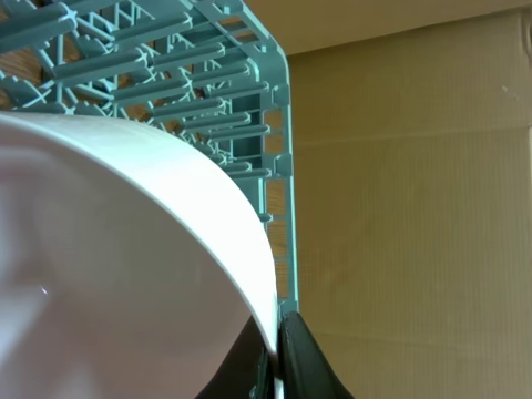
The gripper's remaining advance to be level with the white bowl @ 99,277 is 4.1 cm.
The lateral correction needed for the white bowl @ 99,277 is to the left.
